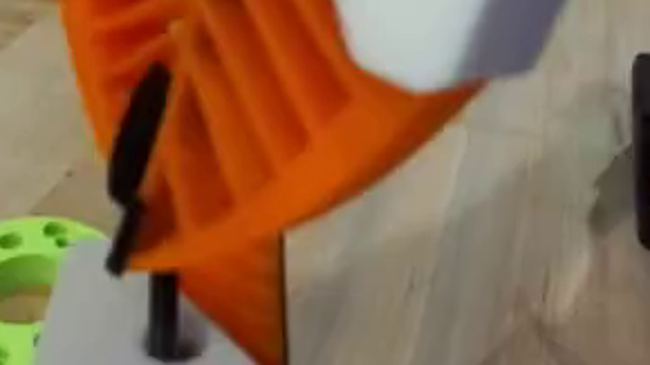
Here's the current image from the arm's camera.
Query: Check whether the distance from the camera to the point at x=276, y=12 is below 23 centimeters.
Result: yes
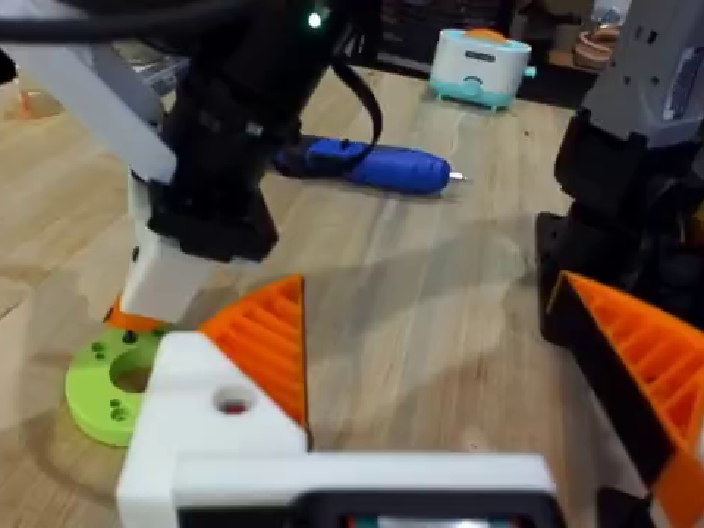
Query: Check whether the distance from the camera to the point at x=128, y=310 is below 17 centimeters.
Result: no
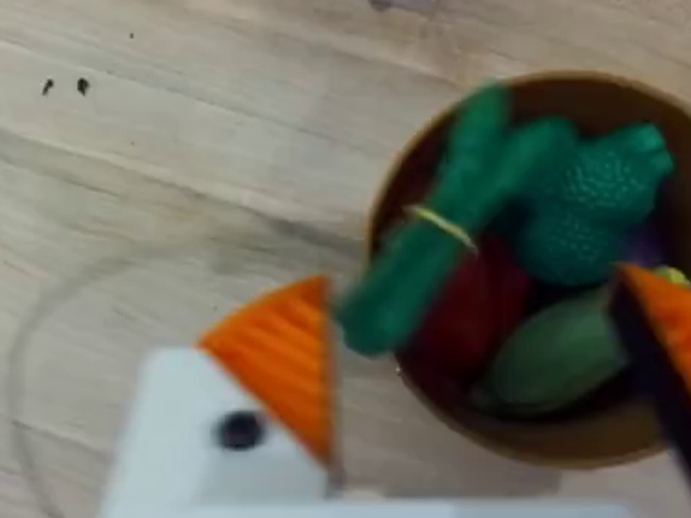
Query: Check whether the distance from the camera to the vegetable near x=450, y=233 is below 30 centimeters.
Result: yes
